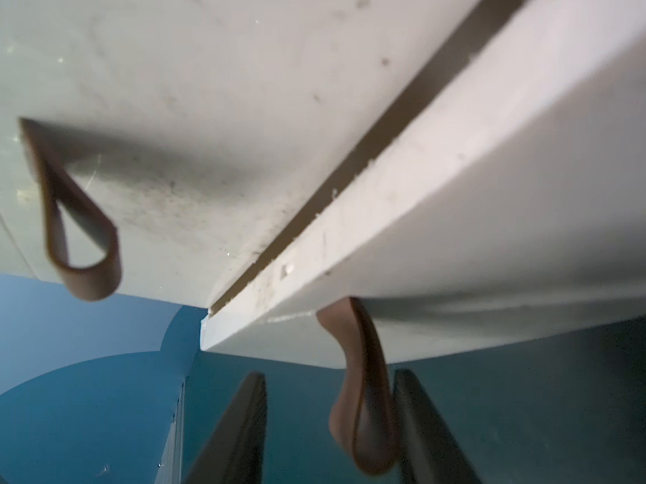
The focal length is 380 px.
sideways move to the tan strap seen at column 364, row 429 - right 0.011 m
